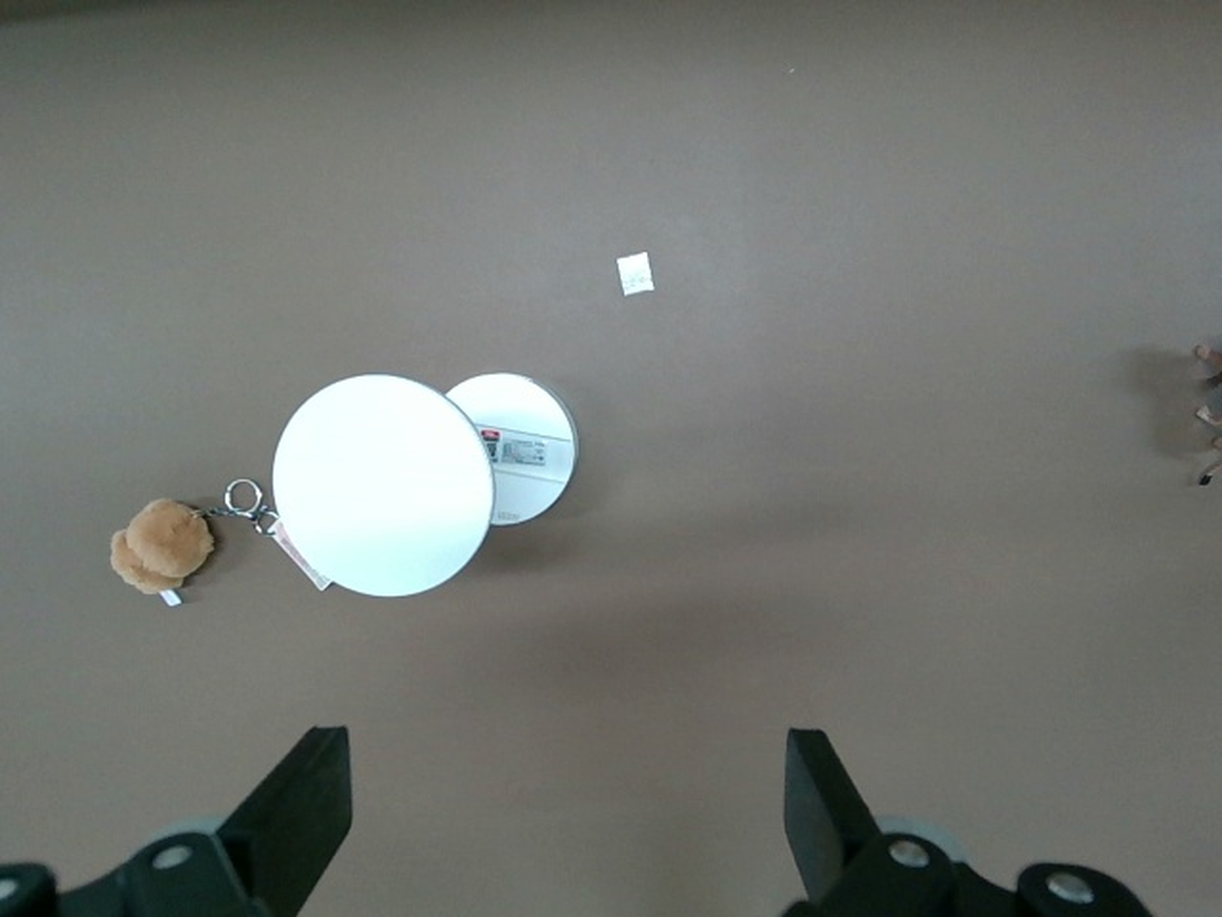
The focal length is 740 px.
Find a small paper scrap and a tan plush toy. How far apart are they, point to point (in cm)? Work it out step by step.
Small paper scrap: at (634, 268), depth: about 58.0 cm
Tan plush toy: at (163, 545), depth: about 57.8 cm
Difference across the image: about 43.0 cm
Depth difference = 58.0 - 57.8 = 0.2 cm
Straight-line distance = sqrt(difference across the image^2 + depth difference^2) = sqrt(43.0^2 + 0.2^2) = 43.0 cm
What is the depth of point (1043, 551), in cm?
60.0
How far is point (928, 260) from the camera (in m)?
0.574
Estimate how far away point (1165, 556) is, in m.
0.598
